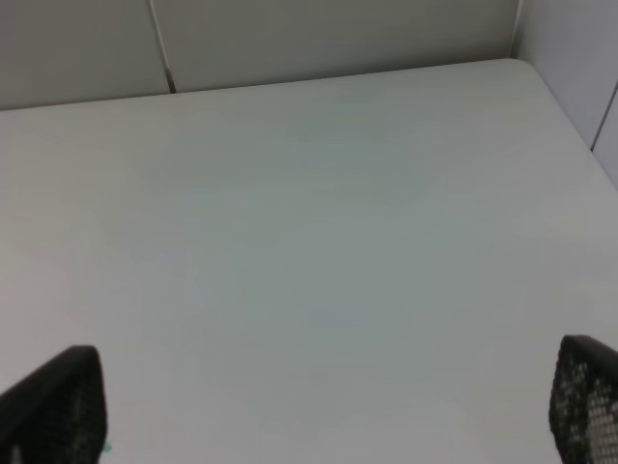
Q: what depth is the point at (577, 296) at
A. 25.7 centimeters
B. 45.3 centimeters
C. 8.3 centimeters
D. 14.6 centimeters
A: B
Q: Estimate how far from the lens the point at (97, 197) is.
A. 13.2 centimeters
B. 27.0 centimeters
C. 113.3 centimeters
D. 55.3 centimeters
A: D
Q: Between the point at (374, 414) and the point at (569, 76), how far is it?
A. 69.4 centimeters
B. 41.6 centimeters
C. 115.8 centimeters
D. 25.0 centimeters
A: B
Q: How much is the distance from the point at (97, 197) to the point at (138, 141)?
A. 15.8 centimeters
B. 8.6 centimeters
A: B
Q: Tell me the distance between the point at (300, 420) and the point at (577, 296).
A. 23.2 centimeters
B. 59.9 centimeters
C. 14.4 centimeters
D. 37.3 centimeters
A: A
